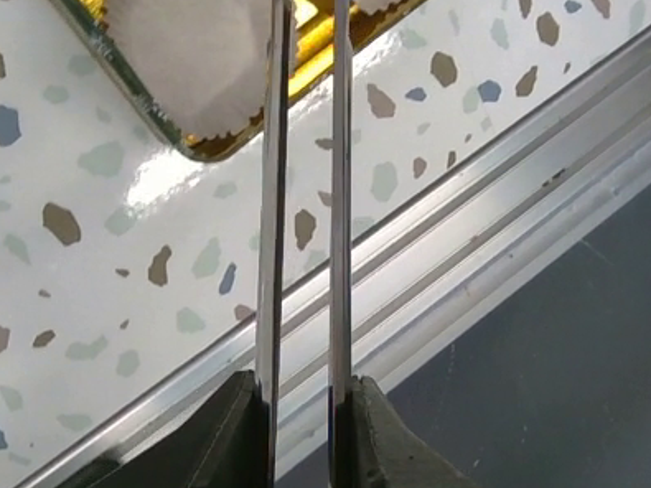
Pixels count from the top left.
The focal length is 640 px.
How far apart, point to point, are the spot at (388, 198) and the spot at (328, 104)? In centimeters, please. About 6.0 cm apart.
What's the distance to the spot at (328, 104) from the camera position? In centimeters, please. 31.8 cm or so.
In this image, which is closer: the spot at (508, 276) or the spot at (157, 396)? Should be the spot at (157, 396).
